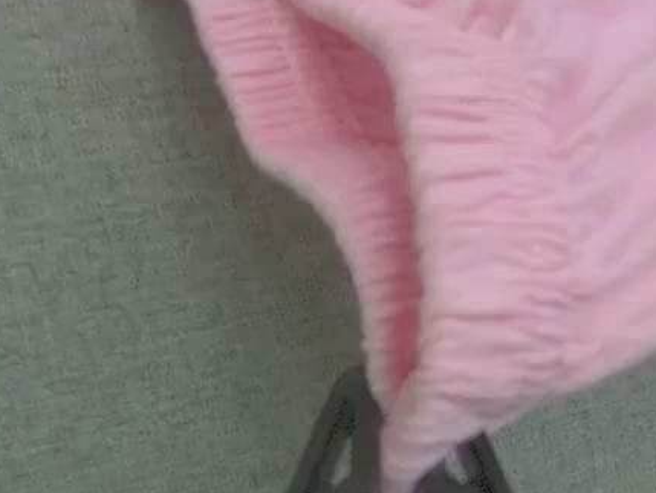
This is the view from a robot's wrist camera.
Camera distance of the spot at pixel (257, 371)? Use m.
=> 0.154
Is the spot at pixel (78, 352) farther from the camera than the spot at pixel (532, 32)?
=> No.
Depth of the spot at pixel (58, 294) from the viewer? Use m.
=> 0.148
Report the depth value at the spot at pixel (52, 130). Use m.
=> 0.155
